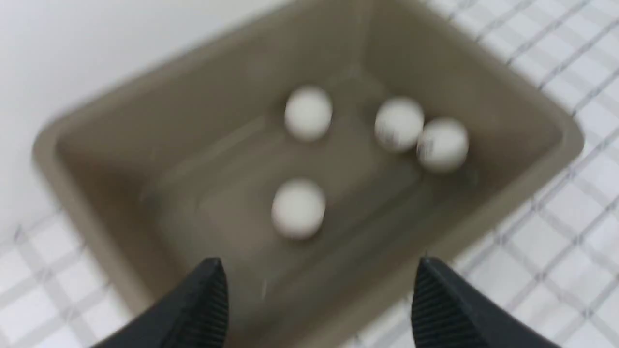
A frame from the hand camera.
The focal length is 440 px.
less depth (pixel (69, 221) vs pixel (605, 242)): pixel (69, 221)
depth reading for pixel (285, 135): 0.374m
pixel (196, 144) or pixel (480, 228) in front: pixel (480, 228)
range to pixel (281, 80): 0.362m
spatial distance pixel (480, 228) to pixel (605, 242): 0.161m
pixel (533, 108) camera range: 0.309m
